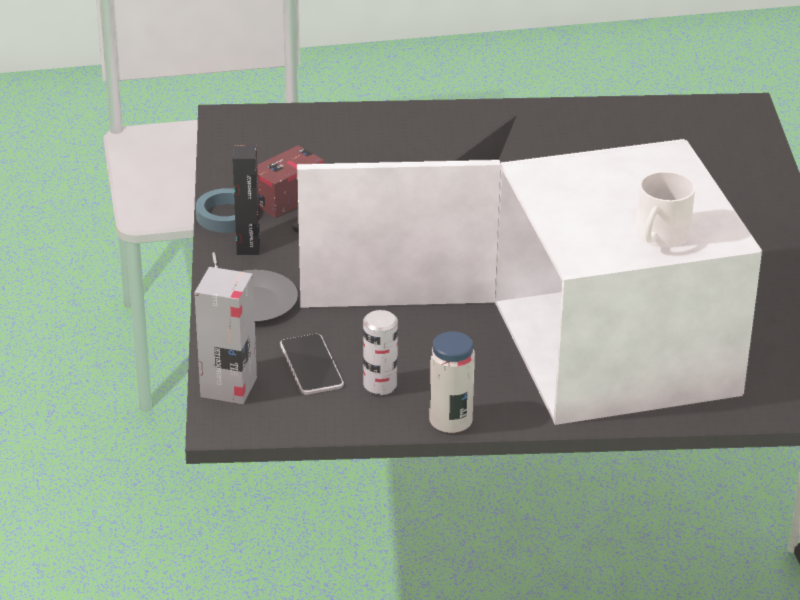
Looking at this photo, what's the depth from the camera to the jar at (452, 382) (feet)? 10.8
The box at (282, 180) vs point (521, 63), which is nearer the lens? box at (282, 180)
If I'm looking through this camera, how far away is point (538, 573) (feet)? 13.9
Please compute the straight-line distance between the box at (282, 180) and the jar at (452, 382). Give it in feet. 2.2
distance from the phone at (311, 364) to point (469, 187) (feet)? 1.2
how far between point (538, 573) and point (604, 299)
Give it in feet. 3.6
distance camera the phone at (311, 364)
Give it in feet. 11.4
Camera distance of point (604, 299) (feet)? 10.7
